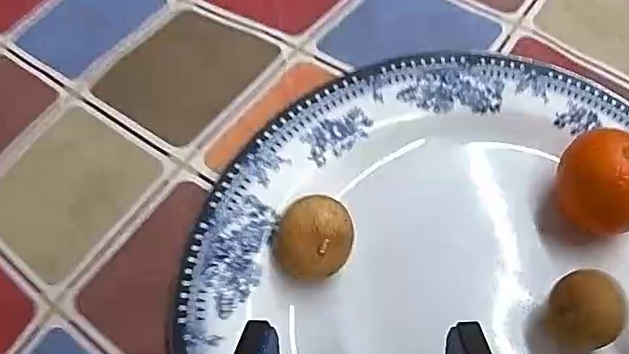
If this shot were displayed mirrored, like a selfie preview, is the brown round fruit near (x=584, y=308) on the right or left of the small tan fruit near (x=314, y=235)?
left
If the blue-and-white plate near (x=587, y=92) were knocked straight sideways toward the farther of the photo's left and right edges, which edge would it head for, left or right?
left
If the small tan fruit near (x=314, y=235) and the brown round fruit near (x=584, y=308) swapped places, which one would move rightward in the picture, the brown round fruit near (x=584, y=308) or the small tan fruit near (x=314, y=235)?
the small tan fruit
